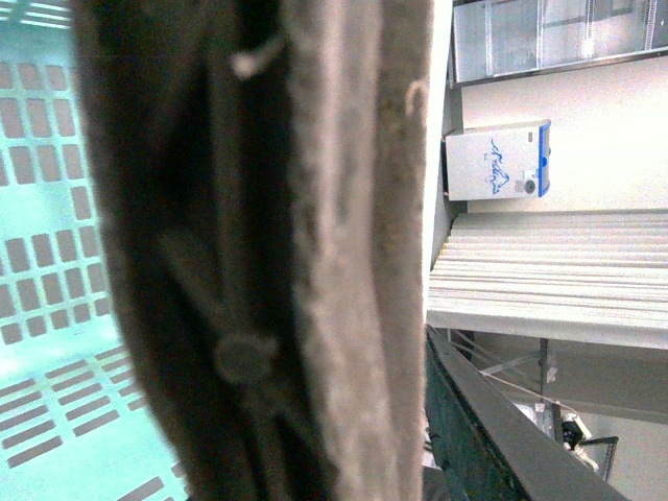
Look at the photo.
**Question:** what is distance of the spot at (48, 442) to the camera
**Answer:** about 24.3 cm

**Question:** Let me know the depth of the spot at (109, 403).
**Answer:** about 25.7 cm

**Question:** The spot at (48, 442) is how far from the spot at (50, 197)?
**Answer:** about 15.2 cm

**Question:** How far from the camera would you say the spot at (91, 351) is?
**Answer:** about 27.8 cm

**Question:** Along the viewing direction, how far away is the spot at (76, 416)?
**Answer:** about 25.1 cm

